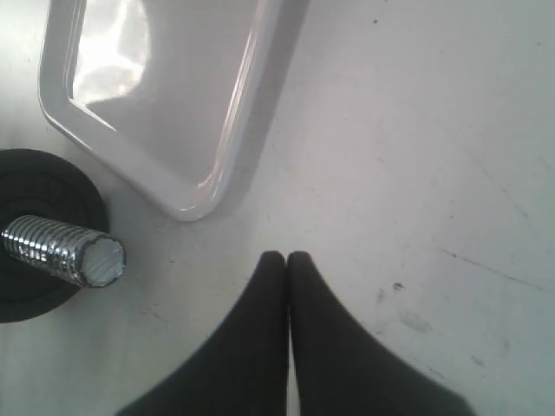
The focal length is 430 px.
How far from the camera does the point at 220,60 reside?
199mm

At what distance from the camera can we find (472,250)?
0.436 ft

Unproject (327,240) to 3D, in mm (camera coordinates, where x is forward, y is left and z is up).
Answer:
(164, -19, -20)

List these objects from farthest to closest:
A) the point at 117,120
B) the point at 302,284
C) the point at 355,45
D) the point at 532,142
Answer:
1. the point at 117,120
2. the point at 355,45
3. the point at 532,142
4. the point at 302,284

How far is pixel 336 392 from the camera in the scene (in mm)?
63

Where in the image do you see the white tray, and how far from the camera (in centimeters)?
(186,204), 21.0 centimeters

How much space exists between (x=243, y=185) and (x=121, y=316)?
0.378ft

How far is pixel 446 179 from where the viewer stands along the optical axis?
0.138 m

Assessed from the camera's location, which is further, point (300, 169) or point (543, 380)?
point (300, 169)

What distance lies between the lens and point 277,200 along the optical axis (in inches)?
7.03

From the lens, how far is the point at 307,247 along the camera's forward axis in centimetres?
16.9

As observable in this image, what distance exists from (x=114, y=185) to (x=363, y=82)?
0.161m

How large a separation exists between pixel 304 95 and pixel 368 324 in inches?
3.56

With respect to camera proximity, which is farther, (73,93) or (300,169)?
(73,93)

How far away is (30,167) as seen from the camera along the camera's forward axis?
0.219 meters

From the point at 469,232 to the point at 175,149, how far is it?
142mm

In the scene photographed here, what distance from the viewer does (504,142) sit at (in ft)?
0.422

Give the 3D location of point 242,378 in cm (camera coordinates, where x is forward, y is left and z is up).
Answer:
(7.0, 0.6, -3.1)
